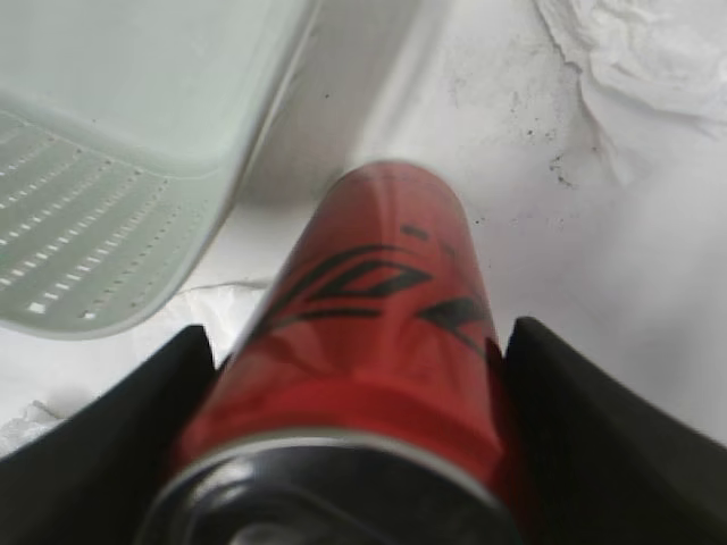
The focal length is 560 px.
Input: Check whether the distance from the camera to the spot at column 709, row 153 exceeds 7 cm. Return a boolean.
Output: true
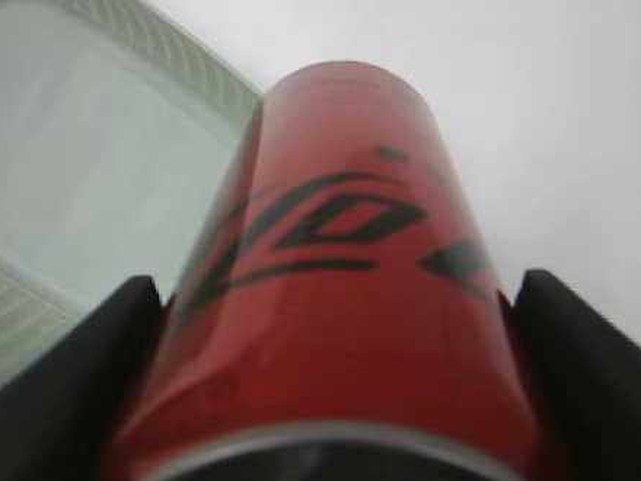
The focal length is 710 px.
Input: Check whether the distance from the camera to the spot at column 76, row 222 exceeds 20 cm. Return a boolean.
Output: true
